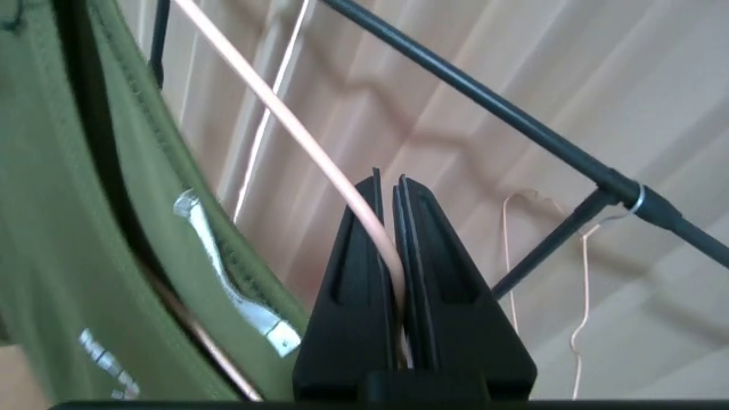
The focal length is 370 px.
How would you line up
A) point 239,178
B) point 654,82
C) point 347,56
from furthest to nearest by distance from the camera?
point 239,178, point 347,56, point 654,82

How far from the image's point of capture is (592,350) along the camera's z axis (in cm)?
74.2

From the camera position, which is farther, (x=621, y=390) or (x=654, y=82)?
(x=621, y=390)

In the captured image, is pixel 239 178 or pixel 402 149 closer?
pixel 402 149

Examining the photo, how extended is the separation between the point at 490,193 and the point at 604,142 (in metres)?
0.19

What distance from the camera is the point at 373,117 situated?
0.69 metres

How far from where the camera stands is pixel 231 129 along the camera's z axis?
2.704ft

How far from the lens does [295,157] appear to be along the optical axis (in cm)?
80.7

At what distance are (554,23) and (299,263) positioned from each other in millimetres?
747

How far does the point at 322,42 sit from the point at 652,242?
2.118 ft

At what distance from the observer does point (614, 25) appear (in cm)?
48.0

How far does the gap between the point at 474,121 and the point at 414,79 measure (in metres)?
0.12

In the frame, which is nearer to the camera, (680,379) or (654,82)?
(654,82)

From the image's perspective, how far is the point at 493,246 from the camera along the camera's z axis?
2.334 ft

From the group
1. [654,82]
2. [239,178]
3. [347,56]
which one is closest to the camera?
[654,82]

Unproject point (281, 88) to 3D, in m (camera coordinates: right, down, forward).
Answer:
(-0.161, -0.235, 0.746)

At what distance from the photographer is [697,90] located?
0.48m

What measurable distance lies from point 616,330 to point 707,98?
1.455 feet

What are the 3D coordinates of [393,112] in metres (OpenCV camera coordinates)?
(0.057, -0.166, 0.663)

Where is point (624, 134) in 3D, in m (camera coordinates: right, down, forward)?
(0.384, -0.102, 0.533)

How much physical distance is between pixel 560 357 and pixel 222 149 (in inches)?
34.33

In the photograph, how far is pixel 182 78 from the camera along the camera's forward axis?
0.86 metres

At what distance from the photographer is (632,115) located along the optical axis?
51.8 cm
